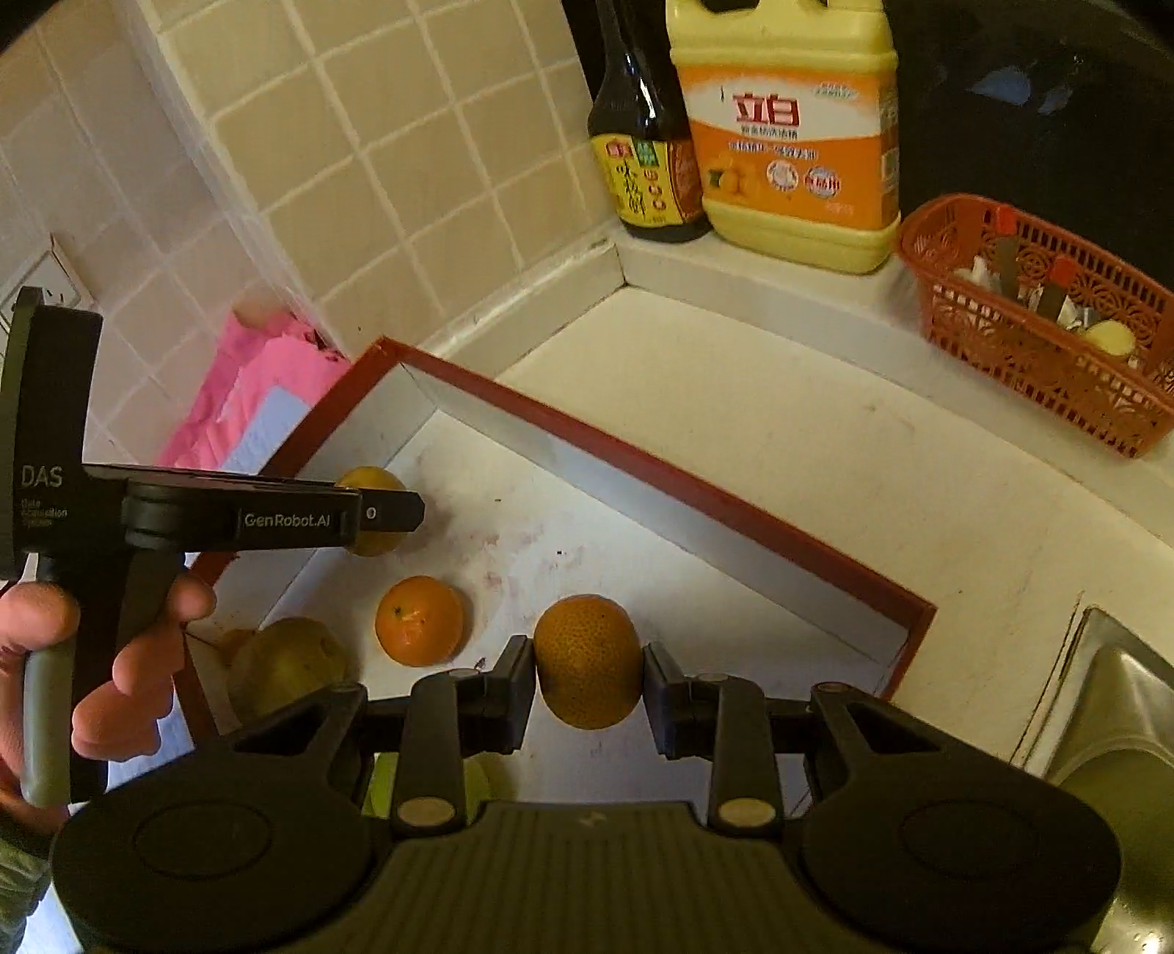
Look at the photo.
### The orange — depth? I need it in cm. Just the number.
12.3

### What's the grasp width for the orange? I need it in cm. Just the number.
2.6

### How far does the yellow-brown fruit located at (x=287, y=664) sit from the red-rimmed white box located at (x=660, y=470)? I need it in cm. Just the number.
19.2

### How far away from the viewer does the red plastic basket sit? I need it in cm. Just the number.
19.2

### Estimate how far the yellow detergent jug located at (x=793, y=139) lies from the red plastic basket located at (x=1041, y=323) in the physical scene. I need it in cm. Just the number.
18.4

### What's the spatial distance between the orange located at (x=587, y=660) and the dark sauce bottle located at (x=646, y=147)? I need it in cm. Just the number.
36.5

### How far does the camera sit from the yellow detergent jug? I need it in cm. Just the number.
26.6

